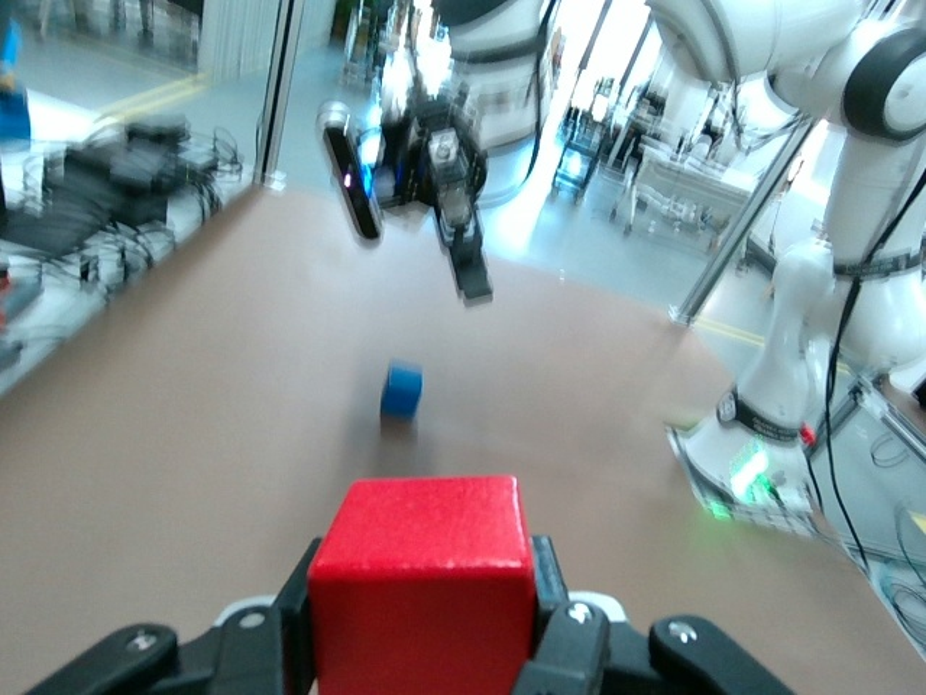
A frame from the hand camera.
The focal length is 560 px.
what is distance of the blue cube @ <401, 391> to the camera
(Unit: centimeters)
Estimated at 80.7 cm.
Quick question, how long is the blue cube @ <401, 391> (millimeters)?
Roughly 84 mm.
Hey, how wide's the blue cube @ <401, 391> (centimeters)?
5.4 cm wide.
